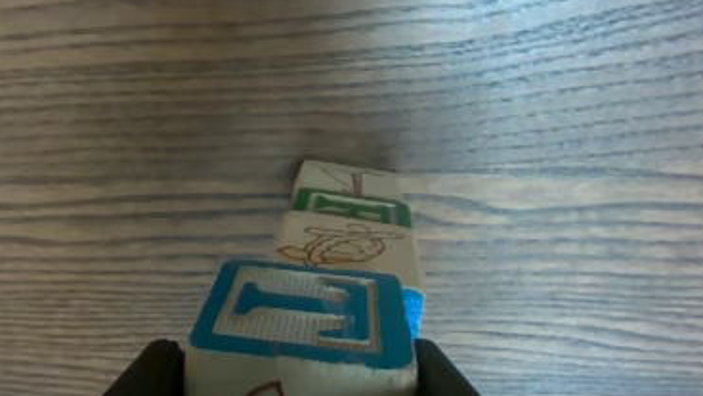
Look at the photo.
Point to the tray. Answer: Can't see any tray
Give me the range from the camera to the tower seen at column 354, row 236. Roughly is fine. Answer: Approx. 14cm
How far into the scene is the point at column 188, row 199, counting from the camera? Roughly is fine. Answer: Approx. 21cm
